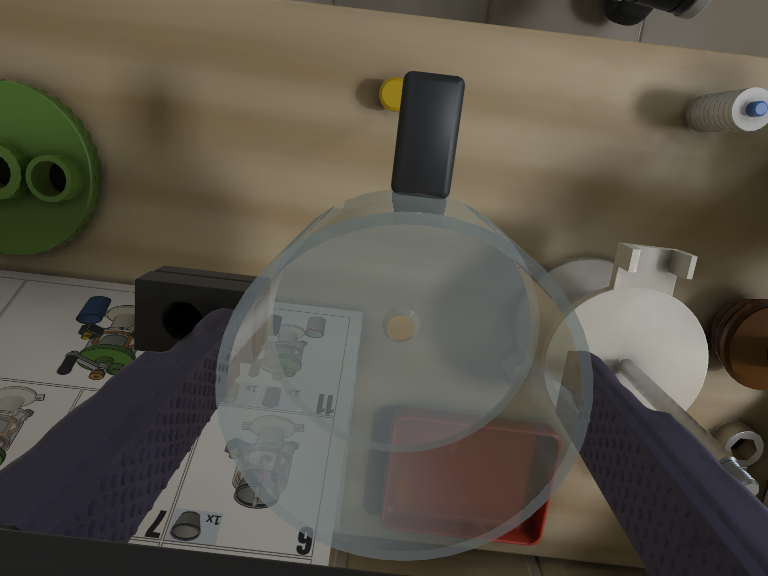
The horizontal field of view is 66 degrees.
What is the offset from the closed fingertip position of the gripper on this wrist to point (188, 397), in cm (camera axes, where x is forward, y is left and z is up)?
(-5.5, 5.7, -0.2)

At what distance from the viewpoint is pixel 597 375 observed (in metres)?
0.18

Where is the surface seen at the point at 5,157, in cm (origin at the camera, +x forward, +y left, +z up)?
(39.7, 25.6, 8.8)

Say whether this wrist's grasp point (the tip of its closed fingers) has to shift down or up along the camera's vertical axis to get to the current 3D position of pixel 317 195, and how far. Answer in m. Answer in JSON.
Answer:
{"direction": "up", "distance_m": 0.093}

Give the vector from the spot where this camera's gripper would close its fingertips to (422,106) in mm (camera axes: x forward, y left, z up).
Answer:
(1, -7, 90)

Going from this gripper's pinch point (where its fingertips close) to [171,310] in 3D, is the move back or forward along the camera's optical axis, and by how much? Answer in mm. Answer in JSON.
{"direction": "forward", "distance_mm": 20}

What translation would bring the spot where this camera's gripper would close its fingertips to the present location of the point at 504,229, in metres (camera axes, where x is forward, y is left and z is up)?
(0.224, -0.082, 0.069)

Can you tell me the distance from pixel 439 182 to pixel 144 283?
11.4cm

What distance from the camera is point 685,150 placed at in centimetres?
41.4

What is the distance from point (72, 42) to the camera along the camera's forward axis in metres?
0.41

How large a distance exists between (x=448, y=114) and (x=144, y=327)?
0.14m

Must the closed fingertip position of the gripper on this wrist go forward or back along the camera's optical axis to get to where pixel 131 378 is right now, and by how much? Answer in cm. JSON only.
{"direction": "back", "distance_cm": 6.6}

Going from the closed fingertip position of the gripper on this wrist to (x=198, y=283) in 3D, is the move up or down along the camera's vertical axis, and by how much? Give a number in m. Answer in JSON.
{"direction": "up", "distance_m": 0.028}

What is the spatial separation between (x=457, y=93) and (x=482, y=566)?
1.344 ft

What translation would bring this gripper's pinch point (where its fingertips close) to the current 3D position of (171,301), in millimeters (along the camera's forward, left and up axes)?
(10, 84, 21)

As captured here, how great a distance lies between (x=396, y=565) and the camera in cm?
47.2

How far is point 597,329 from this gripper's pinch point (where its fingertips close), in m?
0.19

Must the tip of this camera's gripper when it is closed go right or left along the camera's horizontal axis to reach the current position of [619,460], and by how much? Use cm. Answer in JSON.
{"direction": "right", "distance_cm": 5.5}

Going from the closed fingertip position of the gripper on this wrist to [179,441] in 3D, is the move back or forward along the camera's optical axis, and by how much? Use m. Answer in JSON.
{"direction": "back", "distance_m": 0.058}

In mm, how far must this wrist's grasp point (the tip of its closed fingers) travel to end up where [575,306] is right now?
182
